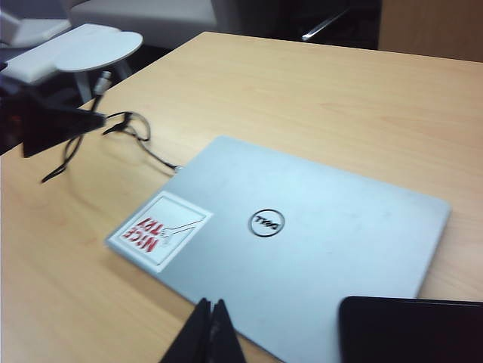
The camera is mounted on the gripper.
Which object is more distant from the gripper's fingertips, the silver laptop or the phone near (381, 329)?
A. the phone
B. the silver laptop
B
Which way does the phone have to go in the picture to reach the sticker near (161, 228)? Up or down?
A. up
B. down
A
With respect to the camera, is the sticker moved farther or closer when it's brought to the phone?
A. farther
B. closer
B
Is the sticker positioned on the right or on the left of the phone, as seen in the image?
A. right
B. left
B
